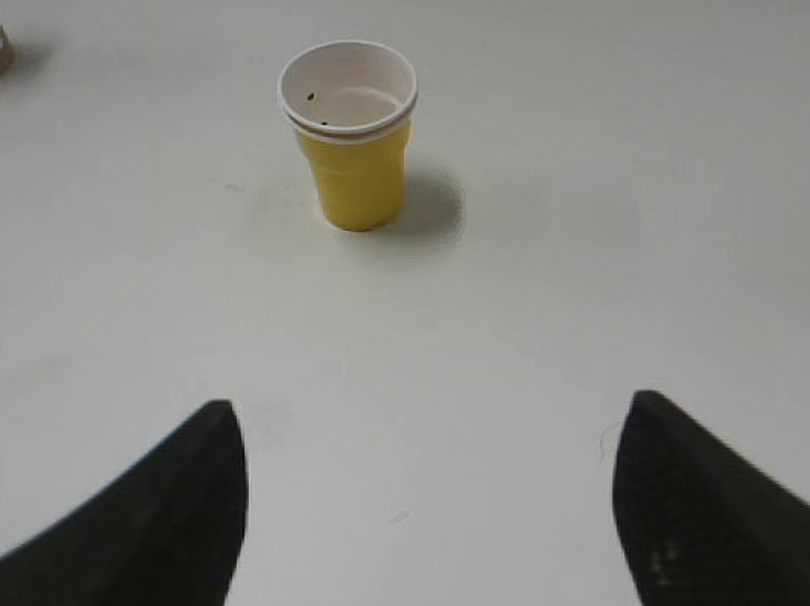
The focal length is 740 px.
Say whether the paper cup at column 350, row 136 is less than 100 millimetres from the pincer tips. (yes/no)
no
